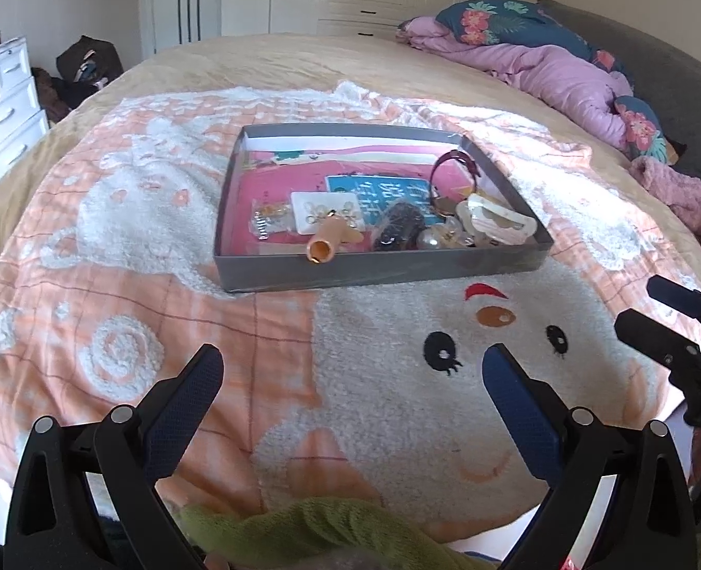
Q1. Give the 3D distance separating the green fleece sleeve at (x=330, y=527) and the white hair clip at (x=499, y=224).
(A) 26.1 centimetres
(B) 16.9 centimetres
A1. (A)

Q2. please estimate depth for the green fleece sleeve at (x=330, y=527)
(A) 11.7 centimetres
(B) 6.7 centimetres
(C) 20.6 centimetres
A2. (A)

Q3. Of the orange clip at (x=328, y=242) and the white earring card at (x=328, y=211), which lies nearer to the camera?
(A) the white earring card
(B) the orange clip
A3. (B)

Q4. The orange clip at (x=328, y=242) to the shallow grey tray at (x=382, y=274), how far?
(A) 3.3 centimetres
(B) 6.6 centimetres
(C) 4.7 centimetres
(D) 2.4 centimetres
A4. (B)

